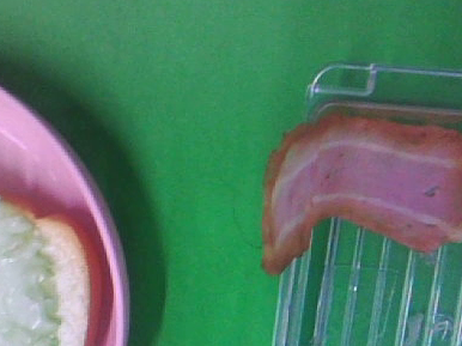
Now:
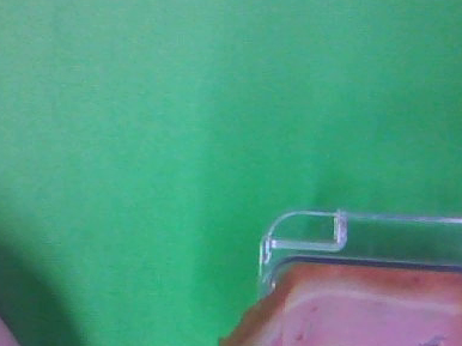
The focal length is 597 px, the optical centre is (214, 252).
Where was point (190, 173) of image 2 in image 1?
[243, 47]
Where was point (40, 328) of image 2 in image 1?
[108, 176]
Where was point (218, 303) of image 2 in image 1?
[258, 160]
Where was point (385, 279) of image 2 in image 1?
[398, 136]
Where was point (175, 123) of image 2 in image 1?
[233, 4]
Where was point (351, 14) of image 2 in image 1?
out of view
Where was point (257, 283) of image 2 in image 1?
hidden
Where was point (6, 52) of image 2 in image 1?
out of view
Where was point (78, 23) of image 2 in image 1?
out of view
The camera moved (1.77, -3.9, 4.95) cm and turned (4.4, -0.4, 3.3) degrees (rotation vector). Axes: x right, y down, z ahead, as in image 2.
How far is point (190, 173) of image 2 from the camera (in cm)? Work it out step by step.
Same point in image 1: (243, 47)
Lens distortion: small
Without the rotation = (243, 47) rotated by (-4.4, 0.4, -3.3) degrees = (236, 96)
Shift in y = 96 − 173 = -77 px
Pixels from centre = 96 − 252 = -156 px
Depth = (focal length × move down − pixels from centre × move ahead) / shift = (597 × (-3.9) − (-156) × 4.95) / (-77) = (-2328.3 − (-772.2)) / (-77) = -1556.1 / (-77) = 20.2 cm
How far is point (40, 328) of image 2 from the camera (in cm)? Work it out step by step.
Same point in image 1: (108, 176)
Lens distortion: small
Without the rotation = (108, 176) rotated by (-4.4, 0.4, -3.3) degrees = (110, 228)
Shift in y = 228 − 328 = -100 px
Pixels from centre = 228 − 252 = -24 px
Depth = (focal length × move down − pixels from centre × move ahead) / shift = (597 × (-3.9) − (-24) × 4.95) / (-100) = (-2328.3 − (-118.8)) / (-100) = -2209.5 / (-100) = 22.1 cm
